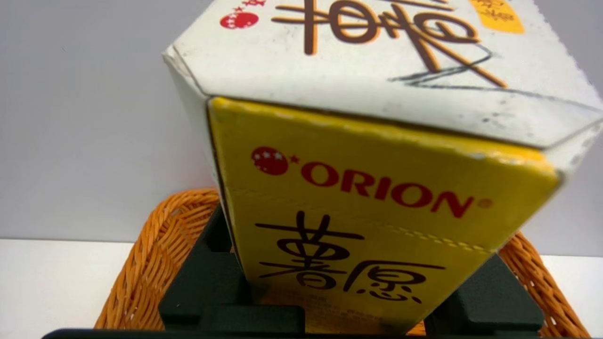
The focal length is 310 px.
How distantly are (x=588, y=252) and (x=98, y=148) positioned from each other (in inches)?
20.08

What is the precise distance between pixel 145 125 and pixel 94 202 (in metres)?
0.11

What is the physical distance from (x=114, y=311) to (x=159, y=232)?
0.06 meters

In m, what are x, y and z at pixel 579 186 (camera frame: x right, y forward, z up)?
(0.257, 0.282, -0.014)

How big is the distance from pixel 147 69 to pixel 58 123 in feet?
0.29

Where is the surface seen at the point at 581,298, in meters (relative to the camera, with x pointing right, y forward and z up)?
(0.281, 0.308, -0.129)

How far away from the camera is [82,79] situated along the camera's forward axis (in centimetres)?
20.0

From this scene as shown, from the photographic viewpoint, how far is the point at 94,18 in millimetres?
175

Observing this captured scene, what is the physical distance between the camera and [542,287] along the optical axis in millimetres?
208

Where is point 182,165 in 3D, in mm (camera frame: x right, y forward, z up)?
(-100, 253, 5)

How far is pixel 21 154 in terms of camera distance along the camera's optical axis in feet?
0.79

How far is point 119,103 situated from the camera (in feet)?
0.70

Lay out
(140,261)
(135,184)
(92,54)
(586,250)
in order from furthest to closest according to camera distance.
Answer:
1. (586,250)
2. (135,184)
3. (140,261)
4. (92,54)

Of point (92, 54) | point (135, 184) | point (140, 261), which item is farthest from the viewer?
point (135, 184)

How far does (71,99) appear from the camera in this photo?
209 millimetres

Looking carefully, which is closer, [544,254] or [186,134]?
[186,134]

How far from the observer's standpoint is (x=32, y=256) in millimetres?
302

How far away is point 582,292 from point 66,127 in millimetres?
498

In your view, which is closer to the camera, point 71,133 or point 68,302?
point 71,133

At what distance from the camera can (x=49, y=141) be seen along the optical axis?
0.23 m

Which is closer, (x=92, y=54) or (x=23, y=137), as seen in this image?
(x=92, y=54)

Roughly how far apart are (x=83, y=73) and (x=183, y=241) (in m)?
0.14

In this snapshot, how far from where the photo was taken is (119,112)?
0.22m
